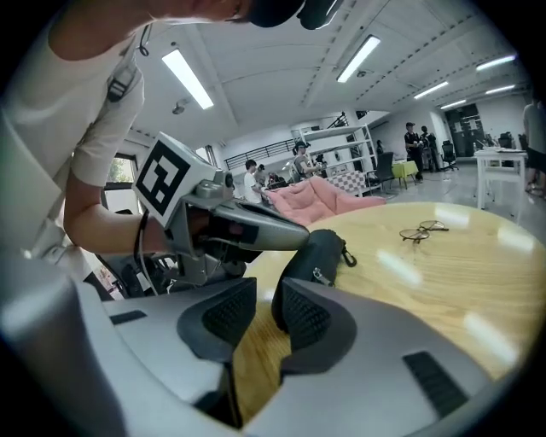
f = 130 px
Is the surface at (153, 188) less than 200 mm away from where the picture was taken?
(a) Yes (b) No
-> a
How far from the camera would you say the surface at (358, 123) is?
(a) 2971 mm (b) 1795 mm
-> a
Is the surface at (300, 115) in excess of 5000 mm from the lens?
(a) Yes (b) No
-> b
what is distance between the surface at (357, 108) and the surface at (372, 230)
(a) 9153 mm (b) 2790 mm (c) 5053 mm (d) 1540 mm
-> c
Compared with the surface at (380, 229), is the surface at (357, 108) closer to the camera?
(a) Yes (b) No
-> b
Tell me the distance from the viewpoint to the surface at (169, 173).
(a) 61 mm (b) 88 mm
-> b
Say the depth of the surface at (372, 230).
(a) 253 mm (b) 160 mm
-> a
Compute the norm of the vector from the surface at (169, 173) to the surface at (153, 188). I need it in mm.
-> 21 mm.
